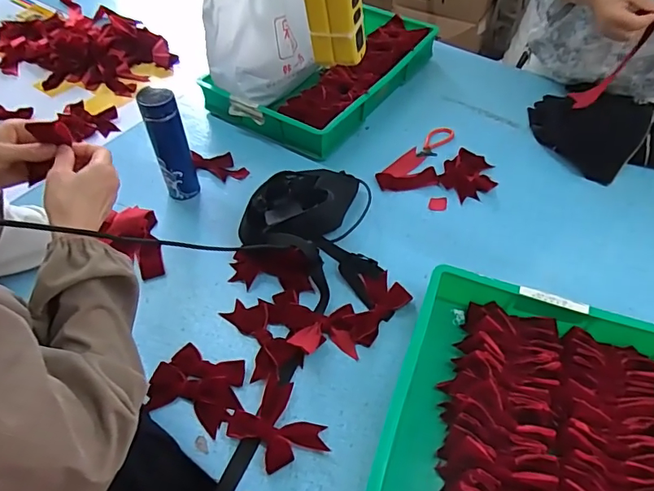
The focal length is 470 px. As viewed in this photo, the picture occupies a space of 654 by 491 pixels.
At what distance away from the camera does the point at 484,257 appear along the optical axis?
0.889m

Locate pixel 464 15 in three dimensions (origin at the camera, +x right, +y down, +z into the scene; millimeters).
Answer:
(732, -1220, 2515)

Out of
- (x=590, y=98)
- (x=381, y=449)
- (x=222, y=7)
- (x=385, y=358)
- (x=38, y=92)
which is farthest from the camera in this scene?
(x=38, y=92)

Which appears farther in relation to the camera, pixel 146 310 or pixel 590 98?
pixel 590 98

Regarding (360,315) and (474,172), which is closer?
(360,315)

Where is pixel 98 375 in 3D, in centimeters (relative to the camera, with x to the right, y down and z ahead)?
(-19.7, 11.2, 40.9)

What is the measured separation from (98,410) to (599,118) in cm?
113.3

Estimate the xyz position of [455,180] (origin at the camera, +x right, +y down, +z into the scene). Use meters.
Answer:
(0.272, -0.138, 0.998)

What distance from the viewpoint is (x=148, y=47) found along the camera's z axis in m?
1.300

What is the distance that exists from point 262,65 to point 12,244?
621 mm

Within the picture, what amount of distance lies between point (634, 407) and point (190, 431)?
62.0cm

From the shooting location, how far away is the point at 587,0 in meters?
0.931

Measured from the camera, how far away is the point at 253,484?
2.054ft

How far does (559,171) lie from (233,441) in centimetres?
84.8

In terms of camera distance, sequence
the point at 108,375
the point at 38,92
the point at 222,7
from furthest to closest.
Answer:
the point at 38,92, the point at 222,7, the point at 108,375

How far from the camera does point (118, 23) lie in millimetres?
1281

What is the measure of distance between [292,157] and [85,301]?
0.656m

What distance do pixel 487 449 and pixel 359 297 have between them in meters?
0.300

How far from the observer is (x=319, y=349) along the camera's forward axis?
745 mm

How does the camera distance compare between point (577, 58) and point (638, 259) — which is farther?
point (577, 58)

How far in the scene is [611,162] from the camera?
3.370 ft

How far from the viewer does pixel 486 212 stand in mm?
953

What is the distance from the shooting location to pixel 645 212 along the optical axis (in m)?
0.944
